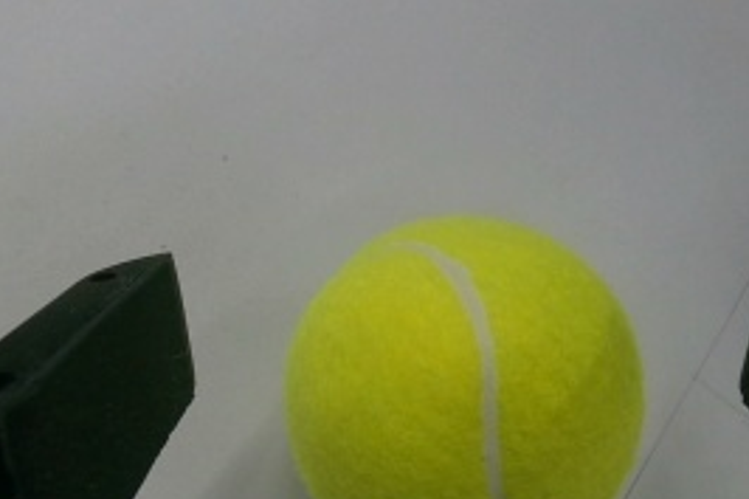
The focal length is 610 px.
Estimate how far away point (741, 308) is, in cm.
17.9
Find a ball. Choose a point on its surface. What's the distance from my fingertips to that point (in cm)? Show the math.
Where the fingertips would meet: at (455, 309), depth ~ 10.8 cm
Ball: at (466, 393), depth ~ 8.6 cm
Forward = object depth - fingertip depth = 8.6 - 10.8 = -2.2 cm
Right of the fingertips ~ 0.1 cm
Down from the fingertips ~ 1.3 cm
Straight-line distance = sqrt(forward**2 + right**2 + down**2) = sqrt((-2.2)**2 + 0.1**2 + 1.3**2) = 2.6 cm
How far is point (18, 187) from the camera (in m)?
0.152
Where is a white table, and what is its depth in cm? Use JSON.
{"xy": [181, 125], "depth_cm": 16.7}
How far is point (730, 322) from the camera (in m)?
0.176
